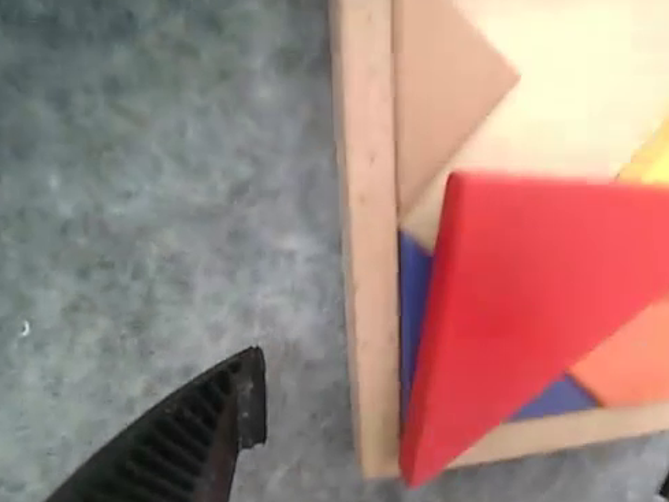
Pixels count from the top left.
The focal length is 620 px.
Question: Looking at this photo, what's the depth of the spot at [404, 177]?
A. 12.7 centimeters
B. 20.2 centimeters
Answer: A

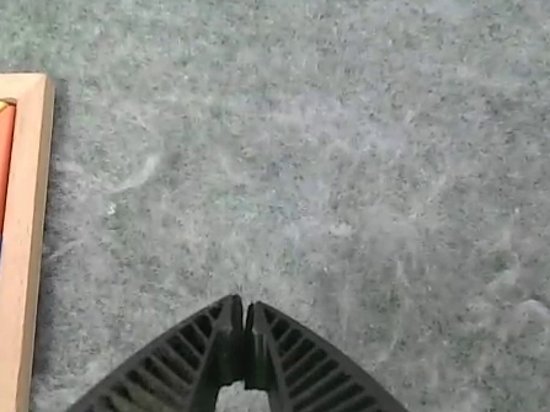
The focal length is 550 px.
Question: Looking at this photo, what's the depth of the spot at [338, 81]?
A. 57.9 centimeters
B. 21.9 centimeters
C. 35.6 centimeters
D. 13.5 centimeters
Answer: B

